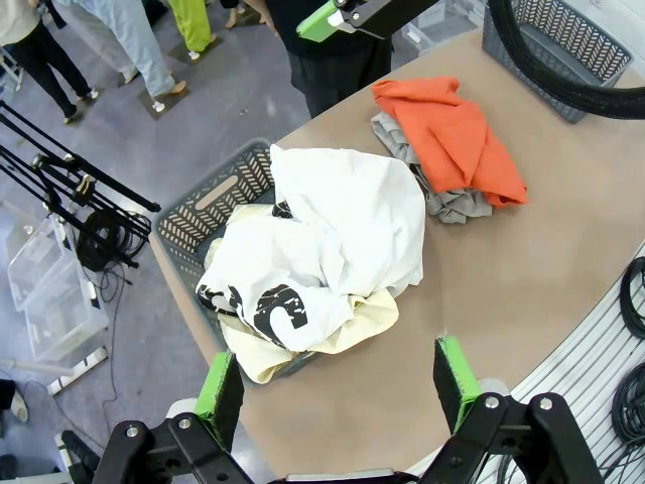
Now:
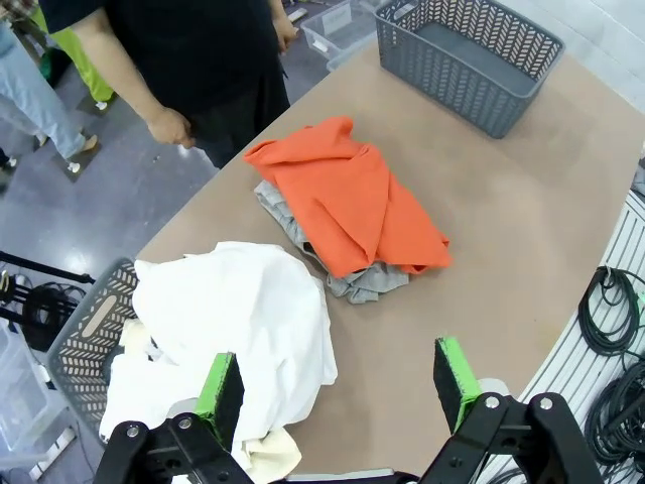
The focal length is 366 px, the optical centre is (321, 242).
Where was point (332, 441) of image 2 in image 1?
[406, 339]
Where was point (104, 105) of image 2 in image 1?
[196, 55]
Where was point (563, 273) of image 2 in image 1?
[614, 240]
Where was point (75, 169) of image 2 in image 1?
[159, 109]
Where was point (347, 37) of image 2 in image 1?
[438, 34]
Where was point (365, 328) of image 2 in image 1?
[450, 244]
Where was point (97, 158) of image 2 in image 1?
[183, 102]
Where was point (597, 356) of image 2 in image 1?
[631, 336]
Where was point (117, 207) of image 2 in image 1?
[197, 148]
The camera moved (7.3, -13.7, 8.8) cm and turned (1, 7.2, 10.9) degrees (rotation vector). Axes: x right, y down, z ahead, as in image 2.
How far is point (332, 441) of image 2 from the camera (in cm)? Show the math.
Match in image 1: (406, 339)
Lens distortion: too large to triangulate
Estimated depth ~ 44.8 cm
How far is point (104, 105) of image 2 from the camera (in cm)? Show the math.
Match in image 1: (196, 55)
Lens distortion: too large to triangulate
Estimated depth ~ 193.8 cm
